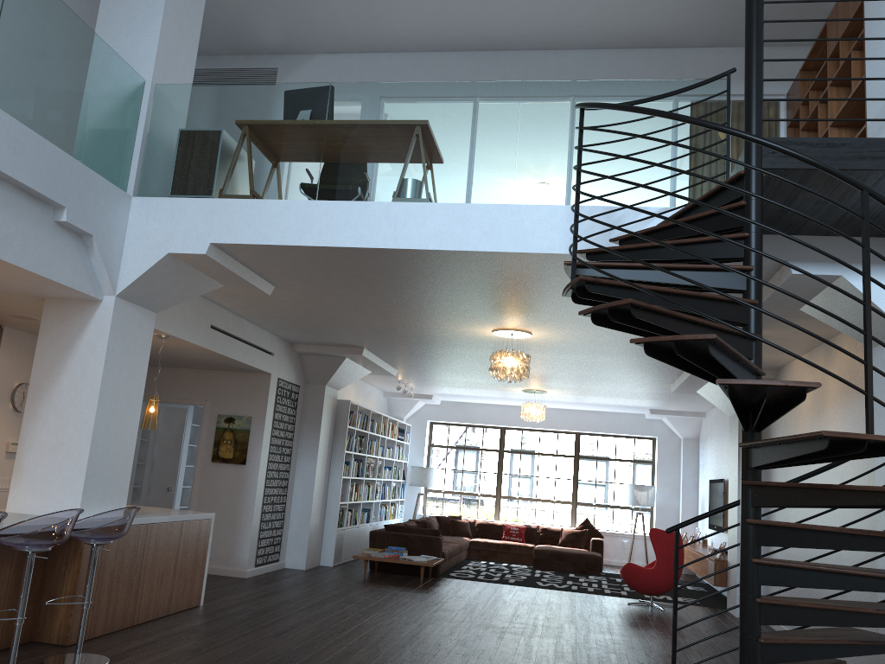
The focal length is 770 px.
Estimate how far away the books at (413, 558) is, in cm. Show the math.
Opposite edges: (399, 558), (426, 558)
Actual size ≈ 35.3 cm
Apparent size = 426 - 399 = 27 px
Distance from the camera = focal length · actual size / apparent size = 770 · 35.3 / 27 = 1006.7 cm
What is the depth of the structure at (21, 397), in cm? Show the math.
Opposite edges: (23, 382), (17, 412)
Actual size ≈ 31.0 cm
Apparent size = √((23 - 17)² + (412 - 382)²) = 31 px
Distance from the camera = focal length · actual size / apparent size = 770 · 31.0 / 31 = 770.0 cm
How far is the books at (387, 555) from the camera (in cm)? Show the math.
Opposite edges: (371, 554), (400, 556)
Actual size ≈ 39.7 cm
Apparent size = √((400 - 371)² + (556 - 554)²) = 29 px
Distance from the camera = focal length · actual size / apparent size = 770 · 39.7 / 29 = 1054.1 cm
